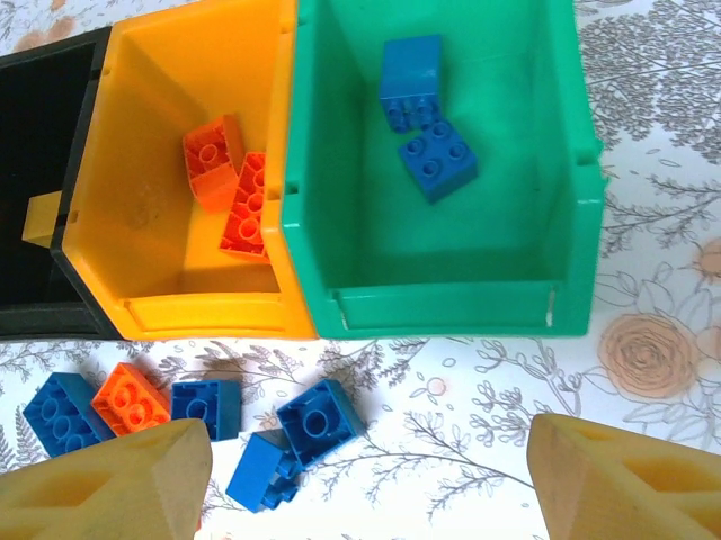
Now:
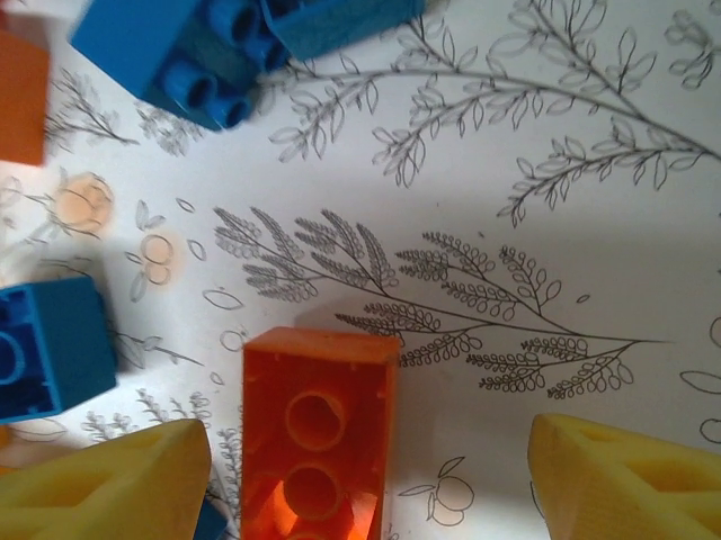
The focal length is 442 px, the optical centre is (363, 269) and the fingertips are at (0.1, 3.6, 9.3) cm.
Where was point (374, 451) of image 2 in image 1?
out of view
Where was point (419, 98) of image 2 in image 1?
[374, 469]
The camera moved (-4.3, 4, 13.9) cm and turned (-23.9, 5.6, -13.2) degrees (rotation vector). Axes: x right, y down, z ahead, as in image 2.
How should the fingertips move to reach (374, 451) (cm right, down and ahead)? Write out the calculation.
Match in image 1: out of view, so can't triangulate
Estimated depth ≈ 9.7 cm
Right of the camera = (x - centre x) × depth / focal length = (374 - 363) × 9.7 / 442 = 0.2 cm
Down from the camera = (y - centre y) × depth / focal length = (451 - 269) × 9.7 / 442 = 4.0 cm
From the fingertips = (right, down, depth) - fingertips = (0.2, 4.0, 9.7) - (0.1, 3.6, 9.3) = (0.1, 0.4, 0.4) cm
Between the fingers? yes
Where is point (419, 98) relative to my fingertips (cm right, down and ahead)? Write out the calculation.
Match in image 1: (374, 469)
Lens distortion: small
Without the rotation = (374, 469) rotated by (23.9, -5.6, 13.2) degrees = (310, 267)
Disparity in y = 267 - 98 = 169 px
Pixels from centre = 267 - 269 = -2 px
Depth = (focal length × move down - pixels from centre × move ahead) / disparity = (442 × 4 - (-2) × 13.9) / 169 = (1768 - (-27.8)) / 169 = 1795.8 / 169 = 10.6 cm
Right of the camera = (x - centre x) × depth / focal length = (419 - 363) × 10.6 / 442 = 1.3 cm
Down from the camera = (y - centre y) × depth / focal length = (98 - 269) × 10.6 / 442 = -4.1 cm
From the fingertips = (right, down, depth) - fingertips = (1.3, -4.1, 10.6) - (0.1, 3.6, 9.3) = (1.2, -7.7, 1.3) cm
Between the fingers? no
